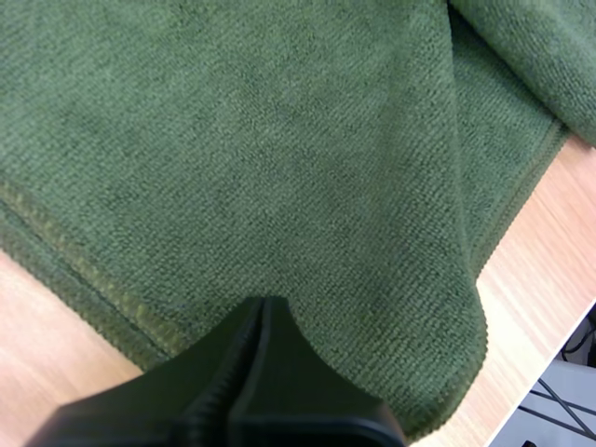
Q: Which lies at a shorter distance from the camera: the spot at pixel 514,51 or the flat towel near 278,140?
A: The flat towel near 278,140.
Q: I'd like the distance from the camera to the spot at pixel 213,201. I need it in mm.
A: 122 millimetres.
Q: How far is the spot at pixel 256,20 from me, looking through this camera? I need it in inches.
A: 5 inches.
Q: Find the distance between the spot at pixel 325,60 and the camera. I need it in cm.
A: 14 centimetres.
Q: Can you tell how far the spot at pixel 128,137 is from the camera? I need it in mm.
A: 119 millimetres.
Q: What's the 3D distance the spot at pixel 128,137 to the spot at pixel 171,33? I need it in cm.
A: 4 centimetres.
